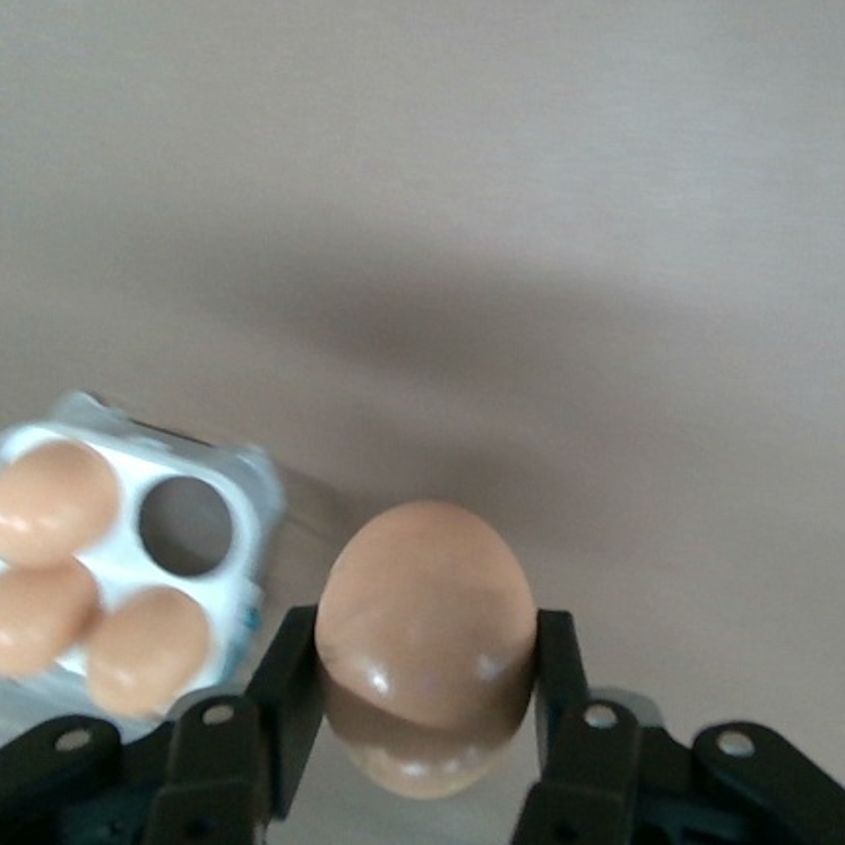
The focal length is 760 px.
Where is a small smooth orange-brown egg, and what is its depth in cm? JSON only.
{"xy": [54, 500], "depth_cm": 26.1}
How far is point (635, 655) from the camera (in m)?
0.30
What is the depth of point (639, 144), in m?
0.27
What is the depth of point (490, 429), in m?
0.29
